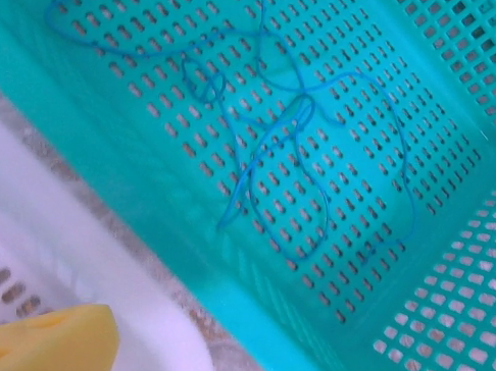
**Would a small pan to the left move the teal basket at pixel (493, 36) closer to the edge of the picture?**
yes

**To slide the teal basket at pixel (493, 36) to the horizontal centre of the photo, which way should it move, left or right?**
left

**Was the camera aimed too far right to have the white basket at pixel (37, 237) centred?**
yes

